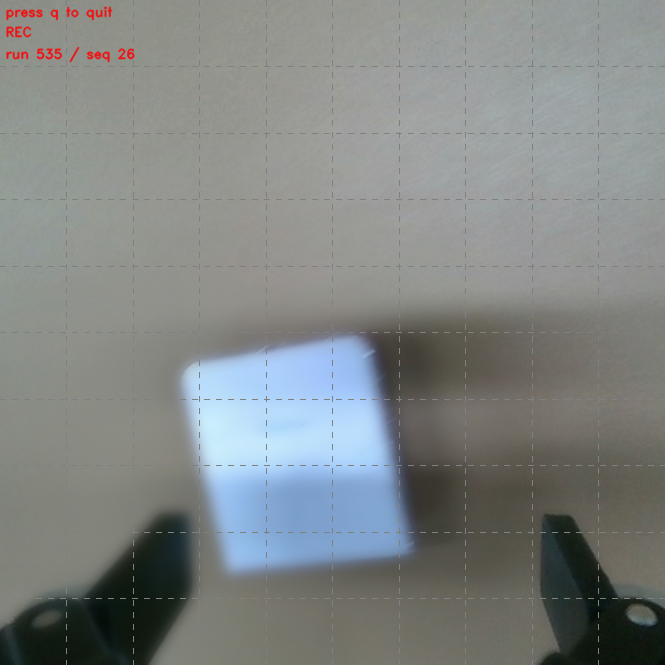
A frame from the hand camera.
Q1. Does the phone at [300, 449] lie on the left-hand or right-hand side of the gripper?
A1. left

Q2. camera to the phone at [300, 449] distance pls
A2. I'd say 219 millimetres.

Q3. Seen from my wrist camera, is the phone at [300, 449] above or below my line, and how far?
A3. That's 4 millimetres up, gripper frame.

